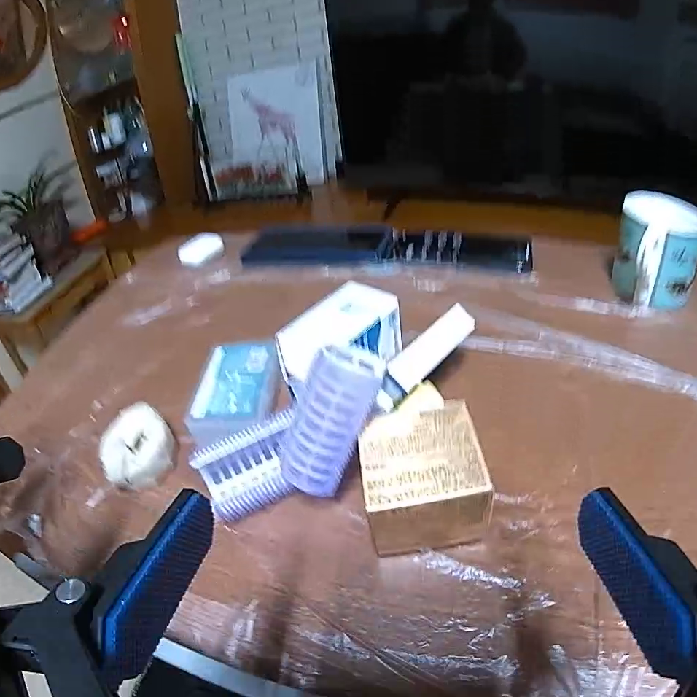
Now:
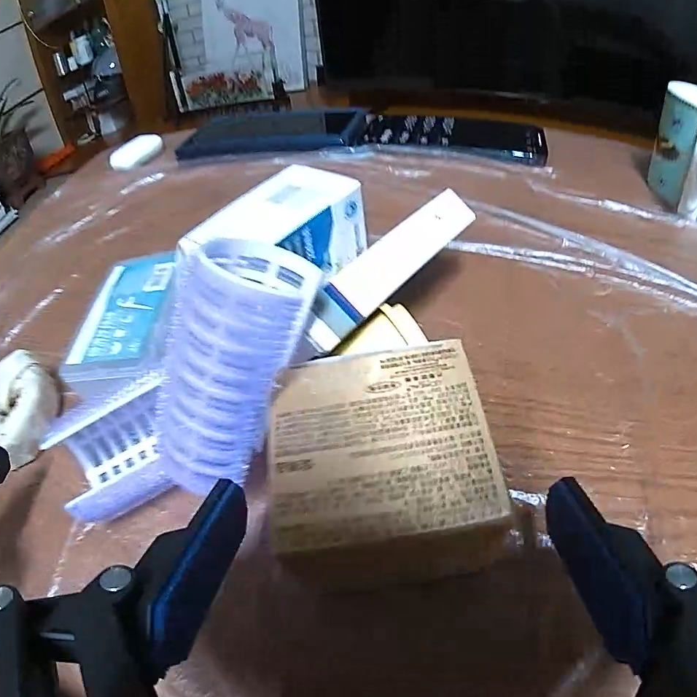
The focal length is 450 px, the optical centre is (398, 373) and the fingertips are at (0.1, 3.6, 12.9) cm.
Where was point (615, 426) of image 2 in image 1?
[569, 458]
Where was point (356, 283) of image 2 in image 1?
[401, 369]
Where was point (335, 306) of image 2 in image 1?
[390, 383]
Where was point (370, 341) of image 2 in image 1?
[412, 403]
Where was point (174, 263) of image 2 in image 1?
[268, 349]
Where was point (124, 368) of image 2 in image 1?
[237, 421]
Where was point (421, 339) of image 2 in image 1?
[441, 403]
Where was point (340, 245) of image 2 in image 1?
[384, 342]
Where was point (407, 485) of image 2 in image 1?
[437, 475]
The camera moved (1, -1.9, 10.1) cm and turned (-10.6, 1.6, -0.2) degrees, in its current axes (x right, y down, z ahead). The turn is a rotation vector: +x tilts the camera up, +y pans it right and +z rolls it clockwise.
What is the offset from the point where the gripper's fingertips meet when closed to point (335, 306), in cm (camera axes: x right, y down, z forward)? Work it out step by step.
Same point in image 1: (390, 383)
Lens distortion: small
Without the rotation = (390, 383) rotated by (10.6, -1.6, 0.2) degrees = (377, 299)
Disparity in x = 377 - 335 = 42 px
Pixels from centre = 377 - 398 = -21 px
Depth = (focal length · move right - pixels from centre · move ahead) / disparity = (450 · 1 - (-21) · 10.1) / 42 = (450 - (-212.1)) / 42 = 662.1 / 42 = 15.8 cm
Right of the camera = (x - centre x) · depth / focal length = (335 - 398) · 15.8 / 450 = -2.2 cm
Down from the camera = (y - centre y) · depth / focal length = (306 - 373) · 15.8 / 450 = -2.4 cm
Offset = (right, down, depth) - fingertips = (-2.2, -2.4, 15.8) - (0.1, 3.6, 12.9) = (-2.3, -6.0, 2.9) cm
Is that point where the fingertips would close? no
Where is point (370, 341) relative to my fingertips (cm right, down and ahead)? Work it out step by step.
Same point in image 1: (412, 403)
Lens distortion: too large to triangulate
Estimated depth ≈ 15.6 cm
Right of the camera = (x - centre x) · depth / focal length = (370 - 398) · 15.6 / 450 = -1.0 cm
Down from the camera = (y - centre y) · depth / focal length = (341 - 373) · 15.6 / 450 = -1.1 cm
Offset = (right, down, depth) - fingertips = (-1.0, -1.1, 15.6) - (0.1, 3.6, 12.9) = (-1.1, -4.7, 2.7) cm
Is that point where the fingertips would close? no
